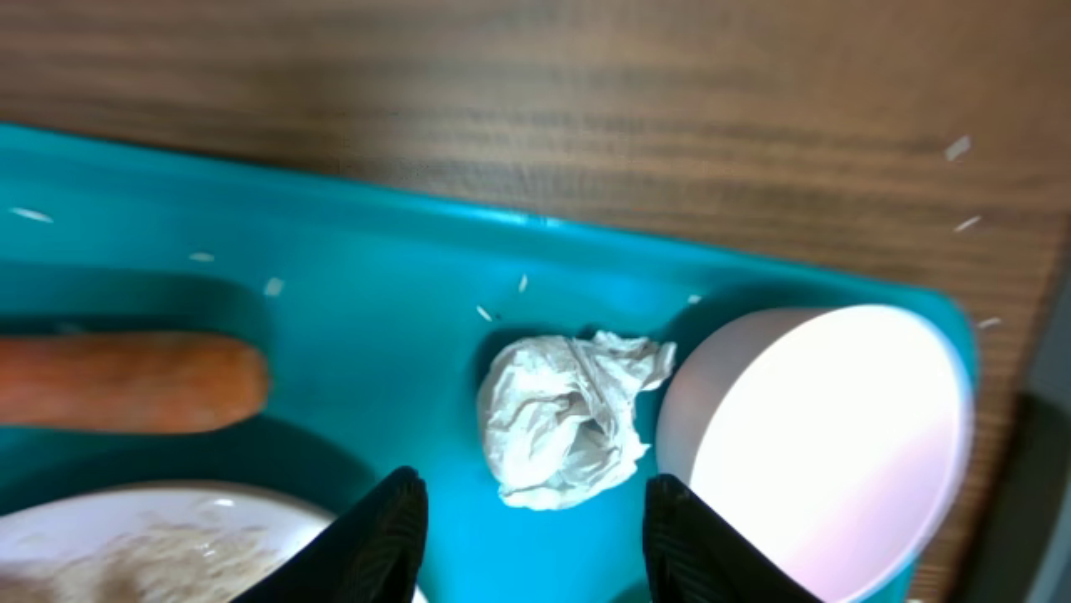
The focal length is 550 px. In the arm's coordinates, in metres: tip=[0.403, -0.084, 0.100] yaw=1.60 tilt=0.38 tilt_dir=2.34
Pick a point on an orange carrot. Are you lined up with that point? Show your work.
Orange carrot: pixel (97, 382)
Where the gripper would land: (451, 343)
Error right in the image: about -0.096 m
Error up in the image: about 0.004 m
Image right, in the arm's axes = (cos(yaw), sin(yaw)) = (cos(1.60), sin(1.60)) = (-0.029, 1.000)
Image up, in the arm's axes = (-sin(yaw), cos(yaw)) = (-1.000, -0.029)
Move = error right * image right + error up * image up = -0.096 * (-0.029, 1.000) + 0.004 * (-1.000, -0.029) = (-0.001, -0.096) m
New position = tip + move = (0.403, -0.084) + (-0.001, -0.096) = (0.402, -0.180) m
Length of the move = sqrt((-0.001)^2 + (-0.096)^2) = 0.096 m
Lined up (within 0.02 m)? 0.096 >= 0.02, so no
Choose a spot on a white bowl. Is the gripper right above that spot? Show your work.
White bowl: pixel (815, 419)
Where the gripper would land: (451, 343)
Error right in the image: about 0.141 m
Error up in the image: about -0.035 m
Image right, in the arm's axes = (cos(yaw), sin(yaw)) = (cos(1.60), sin(1.60)) = (-0.029, 1.000)
Image up, in the arm's axes = (-sin(yaw), cos(yaw)) = (-1.000, -0.029)
Move = error right * image right + error up * image up = 0.141 * (-0.029, 1.000) + (-0.035) * (-1.000, -0.029) = (0.031, 0.142) m
New position = tip + move = (0.403, -0.084) + (0.031, 0.142) = (0.434, 0.058) m
Length of the move = sqrt(0.031^2 + 0.142^2) = 0.145 m
Lined up (within 0.02 m)? 0.145 >= 0.02, so no
